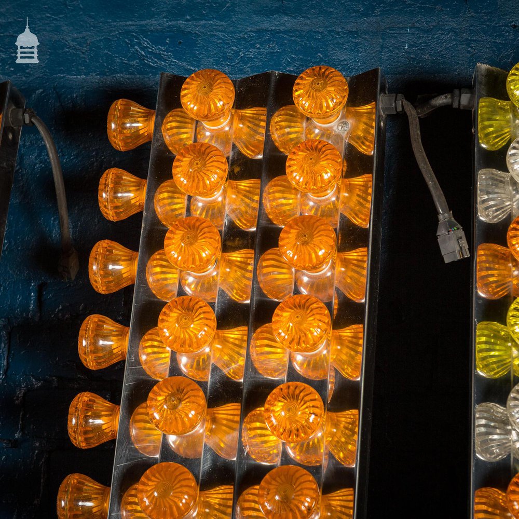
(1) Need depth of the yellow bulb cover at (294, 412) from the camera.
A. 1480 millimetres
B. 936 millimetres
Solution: B.
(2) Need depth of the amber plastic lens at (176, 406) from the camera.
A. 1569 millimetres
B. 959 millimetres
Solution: B.
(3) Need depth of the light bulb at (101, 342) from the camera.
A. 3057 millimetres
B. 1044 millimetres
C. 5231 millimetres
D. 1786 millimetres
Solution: B.
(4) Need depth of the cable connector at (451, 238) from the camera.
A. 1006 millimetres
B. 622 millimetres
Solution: A.
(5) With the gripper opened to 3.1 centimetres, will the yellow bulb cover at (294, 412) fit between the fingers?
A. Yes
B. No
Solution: B.
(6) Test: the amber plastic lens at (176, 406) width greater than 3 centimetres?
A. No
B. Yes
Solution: B.
